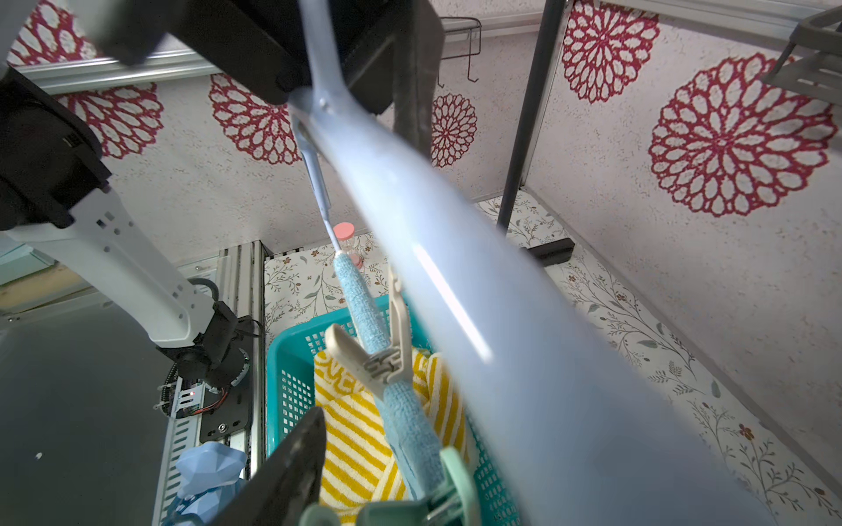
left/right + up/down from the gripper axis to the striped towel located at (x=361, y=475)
left 7.0cm, then down 29.1cm
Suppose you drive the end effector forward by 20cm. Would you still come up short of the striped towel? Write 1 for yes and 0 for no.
0
